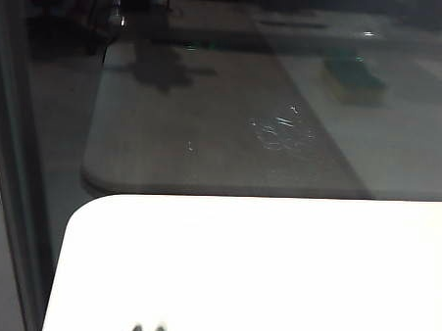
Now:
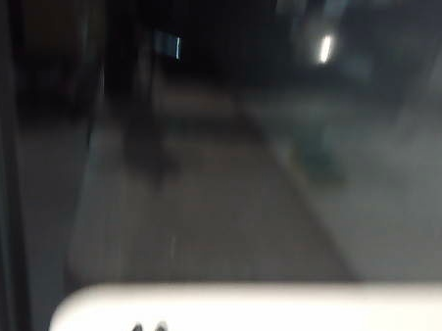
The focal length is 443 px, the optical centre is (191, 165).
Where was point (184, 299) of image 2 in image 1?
[208, 209]
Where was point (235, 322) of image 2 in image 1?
[263, 233]
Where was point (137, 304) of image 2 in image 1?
[158, 213]
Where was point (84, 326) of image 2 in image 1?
[103, 232]
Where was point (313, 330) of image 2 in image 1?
[347, 243]
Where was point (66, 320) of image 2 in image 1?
[83, 226]
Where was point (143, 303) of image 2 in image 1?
[165, 212]
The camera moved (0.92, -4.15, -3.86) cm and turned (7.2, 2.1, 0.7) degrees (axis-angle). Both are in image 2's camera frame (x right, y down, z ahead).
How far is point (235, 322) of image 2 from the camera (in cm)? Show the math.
Match in image 1: (263, 233)
Lens distortion: small
With the camera's turn undone = (263, 233) rotated by (-7.2, -2.1, -0.7) degrees = (249, 290)
Disparity in y = 290 - 322 = -32 px
Pixels from centre = 290 - 165 = 125 px
Depth = (focal length * move down - pixels from centre * move ahead) / disparity = (443 * (-4.15) - 125 * (-3.86)) / (-32) = (-1838.45 - (-482.5)) / (-32) = -1355.95 / (-32) = 42.4 cm
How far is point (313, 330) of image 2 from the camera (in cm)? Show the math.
Match in image 1: (347, 243)
Lens distortion: small
With the camera's turn undone = (347, 243) rotated by (-7.2, -2.1, -0.7) degrees = (335, 299)
Disparity in y = 299 - 330 = -31 px
Pixels from centre = 299 - 165 = 134 px
Depth = (focal length * move down - pixels from centre * move ahead) / disparity = (443 * (-4.15) - 134 * (-3.86)) / (-31) = (-1838.45 - (-517.24)) / (-31) = -1321.21 / (-31) = 42.6 cm
